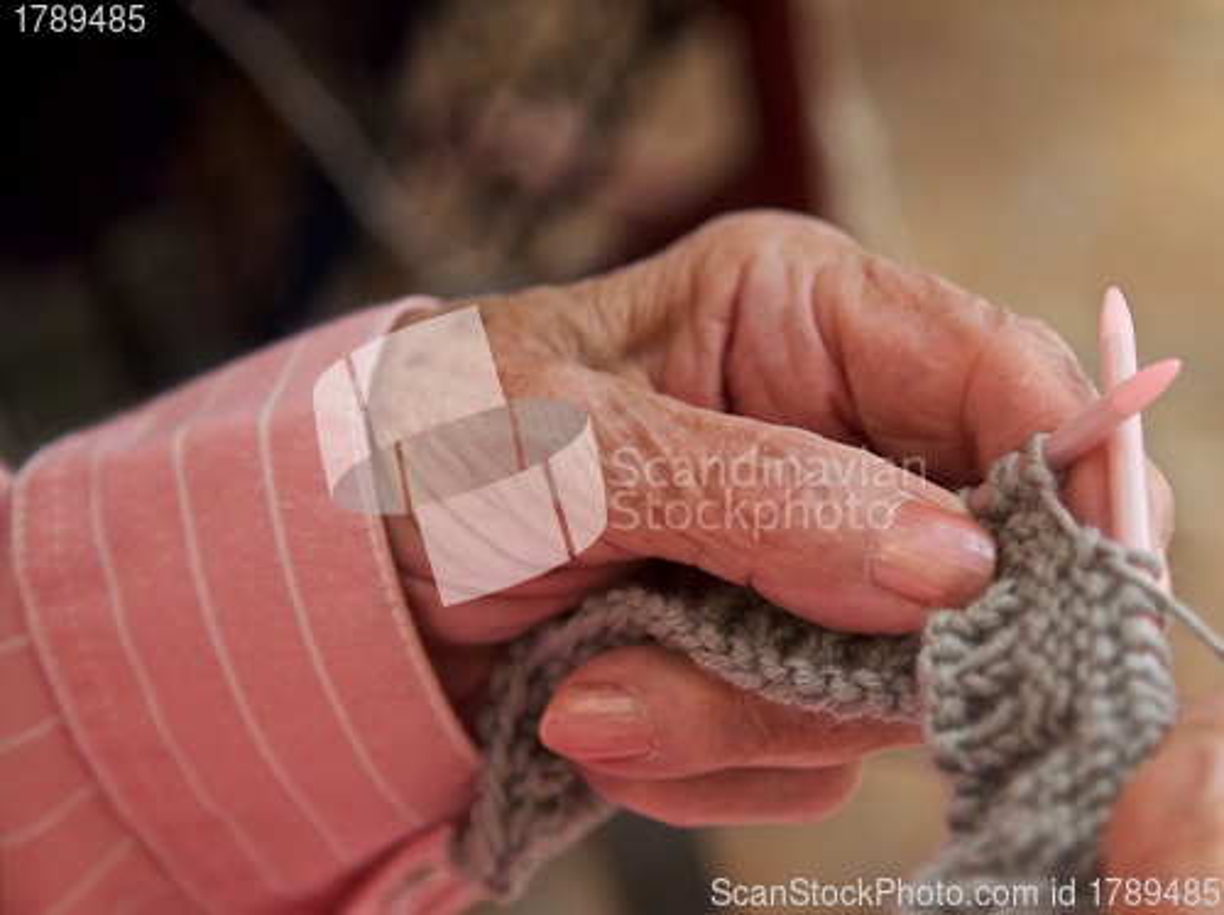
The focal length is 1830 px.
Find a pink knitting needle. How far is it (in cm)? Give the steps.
Location: (1127, 431)
Opposite edges: (1112, 287), (1134, 549)
Size in the image = √((1134 − 1112)² + (549 − 287)²) = 263 px
True size ≈ 3.6 cm
Depth = focal length × true size / size in the image = 1830 × 3.6 / 263 = 25.0 cm
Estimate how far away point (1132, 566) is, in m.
0.244
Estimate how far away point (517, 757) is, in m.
0.297
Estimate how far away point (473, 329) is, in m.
0.303
